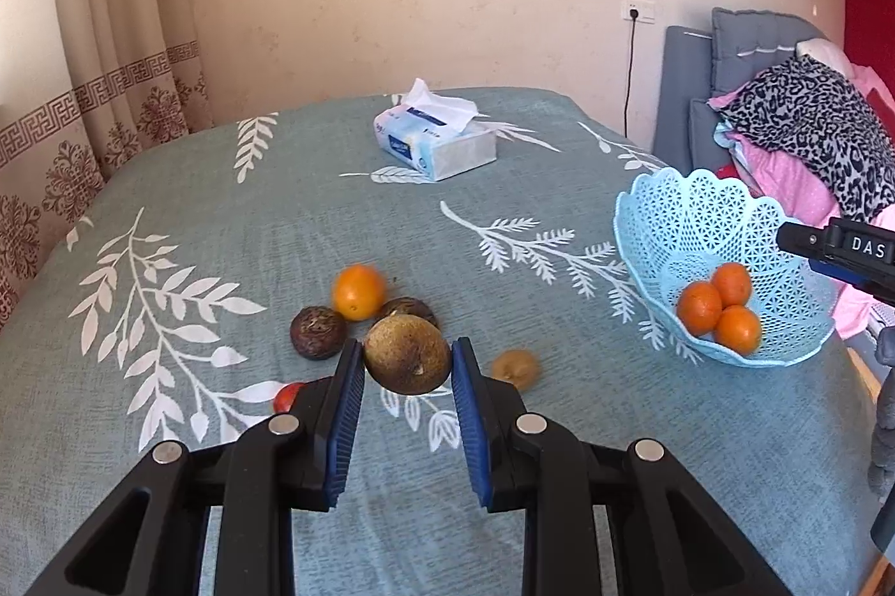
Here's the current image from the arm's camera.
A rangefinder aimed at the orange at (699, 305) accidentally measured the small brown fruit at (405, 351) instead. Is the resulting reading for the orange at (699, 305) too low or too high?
too low

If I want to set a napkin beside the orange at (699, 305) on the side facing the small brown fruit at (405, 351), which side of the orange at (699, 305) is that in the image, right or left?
left

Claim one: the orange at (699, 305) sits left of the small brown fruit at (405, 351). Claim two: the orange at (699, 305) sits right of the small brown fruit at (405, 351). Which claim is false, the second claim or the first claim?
the first claim

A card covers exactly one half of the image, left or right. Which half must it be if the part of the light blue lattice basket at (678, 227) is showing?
left

